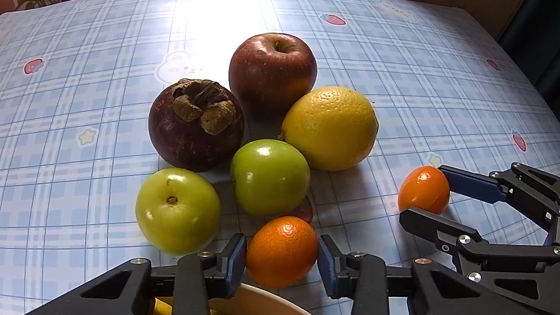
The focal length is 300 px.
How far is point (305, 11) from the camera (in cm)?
33.2
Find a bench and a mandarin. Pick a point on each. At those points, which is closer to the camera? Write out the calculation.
Bench: at (84, 57), depth ≈ 24.2 cm
Mandarin: at (282, 251), depth ≈ 13.6 cm
Compare the depths: 13.6 < 24.2
Answer: mandarin
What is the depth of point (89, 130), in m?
0.20
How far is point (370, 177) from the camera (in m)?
0.22
